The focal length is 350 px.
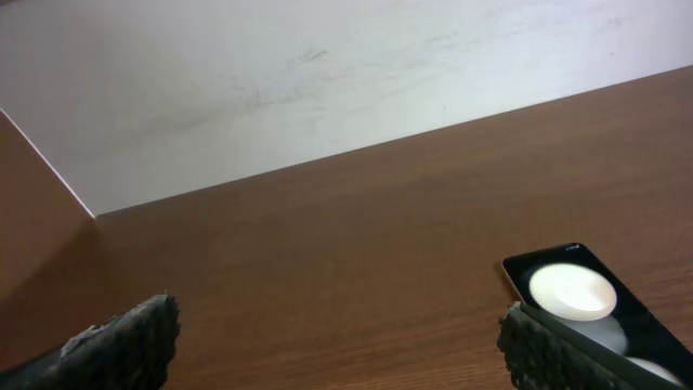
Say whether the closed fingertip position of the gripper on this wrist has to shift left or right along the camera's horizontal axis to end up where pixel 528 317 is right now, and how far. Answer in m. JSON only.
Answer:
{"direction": "right", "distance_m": 0.047}

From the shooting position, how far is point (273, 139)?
61.3 cm

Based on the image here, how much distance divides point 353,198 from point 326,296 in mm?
172

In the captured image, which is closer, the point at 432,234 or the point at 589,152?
the point at 432,234

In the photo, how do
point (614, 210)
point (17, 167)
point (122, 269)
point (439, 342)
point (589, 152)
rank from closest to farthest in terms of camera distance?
point (439, 342) < point (614, 210) < point (589, 152) < point (122, 269) < point (17, 167)

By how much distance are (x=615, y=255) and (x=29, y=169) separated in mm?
837

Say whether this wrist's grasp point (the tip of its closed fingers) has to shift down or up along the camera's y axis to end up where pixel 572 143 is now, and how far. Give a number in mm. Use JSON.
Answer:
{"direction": "up", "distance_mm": 101}

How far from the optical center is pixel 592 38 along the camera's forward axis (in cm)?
53.1

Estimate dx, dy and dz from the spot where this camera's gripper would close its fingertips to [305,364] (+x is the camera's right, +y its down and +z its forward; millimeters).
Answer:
(-32, 103, 188)

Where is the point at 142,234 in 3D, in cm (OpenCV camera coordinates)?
(-33.1, 6.3, 56.5)

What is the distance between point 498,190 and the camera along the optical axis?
1.348 ft

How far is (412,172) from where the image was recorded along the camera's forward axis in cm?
50.0

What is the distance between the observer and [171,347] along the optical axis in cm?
9.2

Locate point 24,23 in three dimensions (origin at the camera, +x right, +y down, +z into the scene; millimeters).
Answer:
(-478, -255, 517)

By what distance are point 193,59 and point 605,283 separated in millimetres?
588

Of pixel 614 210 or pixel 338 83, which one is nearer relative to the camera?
pixel 614 210

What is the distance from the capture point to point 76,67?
1.803ft

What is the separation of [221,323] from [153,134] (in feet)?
1.338

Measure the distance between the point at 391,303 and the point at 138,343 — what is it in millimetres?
258

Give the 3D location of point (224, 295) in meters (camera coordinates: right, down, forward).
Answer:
(-0.134, 0.109, 0.383)

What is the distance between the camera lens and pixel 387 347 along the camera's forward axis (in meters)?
0.277

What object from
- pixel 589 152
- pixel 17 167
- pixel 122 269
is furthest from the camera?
pixel 17 167

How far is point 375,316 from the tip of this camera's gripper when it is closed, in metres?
0.223

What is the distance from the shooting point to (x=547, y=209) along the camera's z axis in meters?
0.359

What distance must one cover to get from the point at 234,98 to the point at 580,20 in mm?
546

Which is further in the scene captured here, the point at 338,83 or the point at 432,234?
the point at 338,83

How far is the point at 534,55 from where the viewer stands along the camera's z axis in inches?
21.39
